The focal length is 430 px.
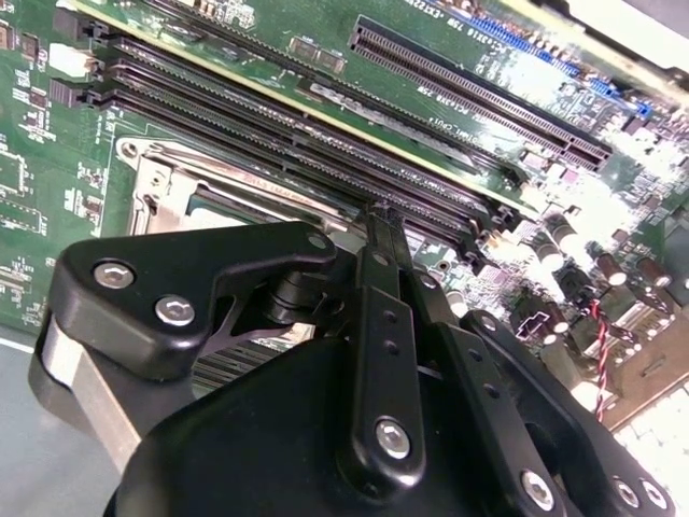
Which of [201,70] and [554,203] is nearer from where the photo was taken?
[201,70]

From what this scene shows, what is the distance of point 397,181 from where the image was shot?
150mm

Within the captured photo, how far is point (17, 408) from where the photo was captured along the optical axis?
18.4 centimetres

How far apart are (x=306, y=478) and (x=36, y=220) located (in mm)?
170

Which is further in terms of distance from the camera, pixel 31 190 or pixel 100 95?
pixel 31 190

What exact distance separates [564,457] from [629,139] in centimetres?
10.7

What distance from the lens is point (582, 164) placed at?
0.136 m

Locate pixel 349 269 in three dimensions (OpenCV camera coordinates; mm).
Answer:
(2, 4, 121)

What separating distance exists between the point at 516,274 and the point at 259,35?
0.129 m

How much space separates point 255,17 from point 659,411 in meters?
0.193

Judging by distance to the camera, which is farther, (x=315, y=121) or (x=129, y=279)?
(x=315, y=121)

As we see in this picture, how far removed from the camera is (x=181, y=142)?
14.9 cm

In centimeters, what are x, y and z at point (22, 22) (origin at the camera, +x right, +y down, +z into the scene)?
(-10.0, -7.2, 13.1)

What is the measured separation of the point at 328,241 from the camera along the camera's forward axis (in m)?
0.118

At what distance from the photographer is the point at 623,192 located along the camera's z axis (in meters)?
0.151

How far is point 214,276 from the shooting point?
0.283 ft

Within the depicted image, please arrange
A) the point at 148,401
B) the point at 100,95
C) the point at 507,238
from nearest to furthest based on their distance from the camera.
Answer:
1. the point at 148,401
2. the point at 100,95
3. the point at 507,238

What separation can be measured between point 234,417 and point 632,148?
151 millimetres

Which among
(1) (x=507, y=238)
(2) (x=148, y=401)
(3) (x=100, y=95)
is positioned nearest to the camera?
(2) (x=148, y=401)

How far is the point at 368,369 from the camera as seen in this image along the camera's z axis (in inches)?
2.98

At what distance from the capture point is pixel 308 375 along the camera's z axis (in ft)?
0.256

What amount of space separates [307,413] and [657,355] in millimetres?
156

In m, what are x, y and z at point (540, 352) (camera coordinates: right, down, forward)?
(0.090, 0.045, 0.194)
